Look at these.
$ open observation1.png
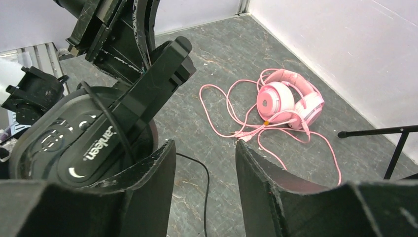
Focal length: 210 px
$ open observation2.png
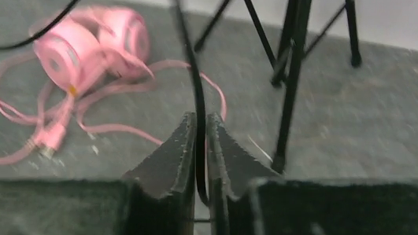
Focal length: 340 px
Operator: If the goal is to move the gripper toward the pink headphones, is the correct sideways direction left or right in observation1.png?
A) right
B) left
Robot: A) right
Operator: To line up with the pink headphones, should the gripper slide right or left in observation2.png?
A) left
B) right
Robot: A) left
